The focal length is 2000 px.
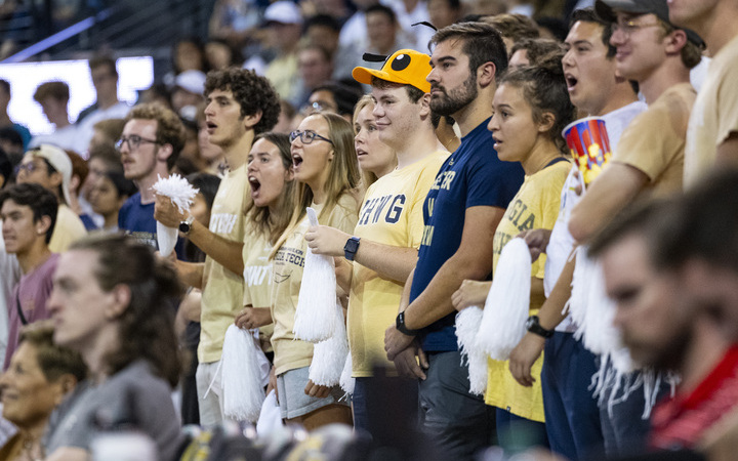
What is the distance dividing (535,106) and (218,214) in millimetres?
3993

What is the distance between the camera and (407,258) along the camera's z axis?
8484 mm

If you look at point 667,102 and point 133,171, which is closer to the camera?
point 667,102

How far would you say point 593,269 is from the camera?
6.08 metres

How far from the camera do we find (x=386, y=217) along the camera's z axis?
348 inches

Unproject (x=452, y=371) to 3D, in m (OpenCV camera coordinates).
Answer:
(0.33, 0.56, 7.97)

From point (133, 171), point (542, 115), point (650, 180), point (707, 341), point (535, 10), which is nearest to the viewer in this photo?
point (707, 341)

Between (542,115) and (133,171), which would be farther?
(133,171)

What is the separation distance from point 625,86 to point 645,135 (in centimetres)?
111

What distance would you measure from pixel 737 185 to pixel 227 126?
876 centimetres

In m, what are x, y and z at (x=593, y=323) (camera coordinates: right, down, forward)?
(0.67, 0.28, 5.98)

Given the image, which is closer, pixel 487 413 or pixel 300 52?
pixel 487 413

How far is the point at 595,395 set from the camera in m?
6.27

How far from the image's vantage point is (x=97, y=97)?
67.5 ft

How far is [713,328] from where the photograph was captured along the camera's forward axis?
3.38 meters

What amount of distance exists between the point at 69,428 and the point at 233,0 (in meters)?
19.9

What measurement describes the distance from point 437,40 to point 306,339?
1.43 metres

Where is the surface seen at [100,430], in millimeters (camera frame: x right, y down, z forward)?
(-692, 518, 5164)

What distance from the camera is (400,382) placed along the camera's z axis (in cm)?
455

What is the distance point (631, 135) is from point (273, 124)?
6.45 m

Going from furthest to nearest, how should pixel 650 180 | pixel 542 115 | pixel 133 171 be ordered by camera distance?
pixel 133 171 > pixel 542 115 > pixel 650 180

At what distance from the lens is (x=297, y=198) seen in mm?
10320

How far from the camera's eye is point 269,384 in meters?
10.2
